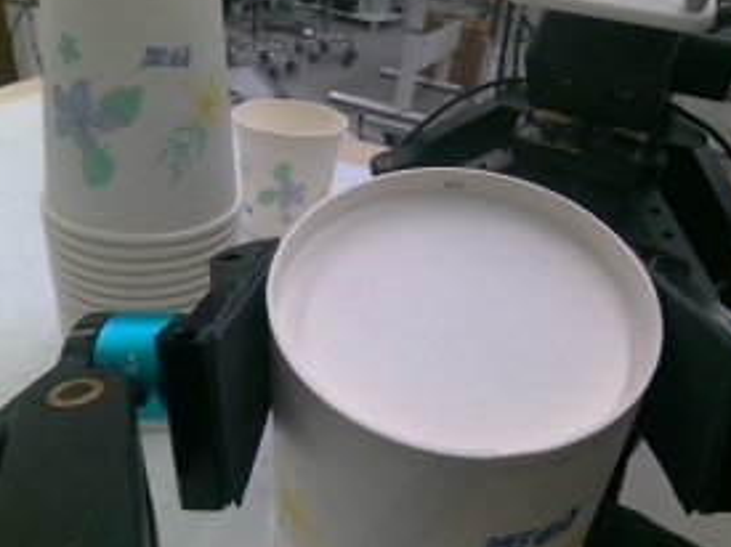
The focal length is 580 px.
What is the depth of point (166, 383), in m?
0.076
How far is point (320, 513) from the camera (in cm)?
8.7
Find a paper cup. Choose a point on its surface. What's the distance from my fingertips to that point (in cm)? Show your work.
Where the fingertips would meet: at (440, 313), depth ≈ 11.4 cm
Paper cup: at (463, 298), depth ≈ 9.0 cm
Ahead = object depth − fingertip depth = 9.0 − 11.4 = -2.4 cm
Right of the fingertips ≈ 0.2 cm
Down from the fingertips ≈ -0.4 cm
Total distance = √(ahead² + right² + down²) = √((-2.4)² + 0.2² + (-0.4)²) = 2.4 cm
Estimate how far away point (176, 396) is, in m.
0.076
